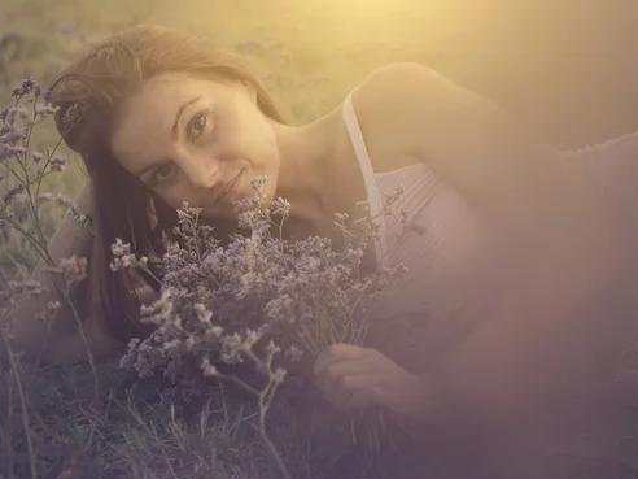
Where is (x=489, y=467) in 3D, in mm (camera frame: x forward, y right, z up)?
(2028, 401, -536)

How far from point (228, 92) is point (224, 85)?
1.0 inches

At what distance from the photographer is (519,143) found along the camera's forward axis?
2.17m

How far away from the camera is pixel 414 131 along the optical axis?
2.19 metres

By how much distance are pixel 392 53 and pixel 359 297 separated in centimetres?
64

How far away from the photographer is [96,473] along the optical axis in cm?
204

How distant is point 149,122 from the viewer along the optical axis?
85.9 inches

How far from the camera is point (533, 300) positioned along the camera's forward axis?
2.12 meters

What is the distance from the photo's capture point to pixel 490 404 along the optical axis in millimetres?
2069

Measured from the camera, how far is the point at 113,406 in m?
2.19

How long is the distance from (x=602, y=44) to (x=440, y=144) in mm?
537

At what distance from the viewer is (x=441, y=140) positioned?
7.12 feet

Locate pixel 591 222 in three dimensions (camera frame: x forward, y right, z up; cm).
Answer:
(219, 70, 4)

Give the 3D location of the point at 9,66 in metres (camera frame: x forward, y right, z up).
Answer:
(2.25, -0.80, 0.44)

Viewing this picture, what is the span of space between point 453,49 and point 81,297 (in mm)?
1166

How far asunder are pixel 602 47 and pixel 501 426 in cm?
103

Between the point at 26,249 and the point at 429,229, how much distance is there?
1039 mm

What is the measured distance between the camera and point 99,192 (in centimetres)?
226
